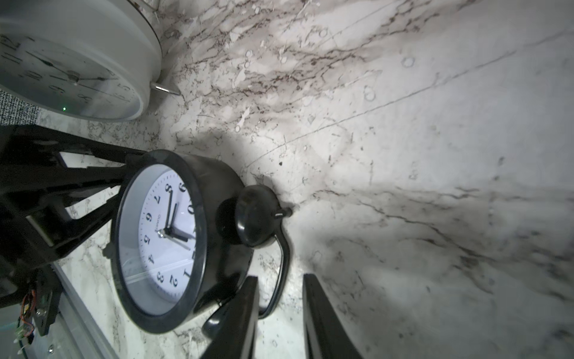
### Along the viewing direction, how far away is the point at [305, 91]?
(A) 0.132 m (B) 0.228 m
A

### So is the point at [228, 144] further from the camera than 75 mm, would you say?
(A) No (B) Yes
B

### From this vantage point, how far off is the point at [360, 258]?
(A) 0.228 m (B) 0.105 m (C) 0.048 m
B

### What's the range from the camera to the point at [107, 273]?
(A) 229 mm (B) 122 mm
A

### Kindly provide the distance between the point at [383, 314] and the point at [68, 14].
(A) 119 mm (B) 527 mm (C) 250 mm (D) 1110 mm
C

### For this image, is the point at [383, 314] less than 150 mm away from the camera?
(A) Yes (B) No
A

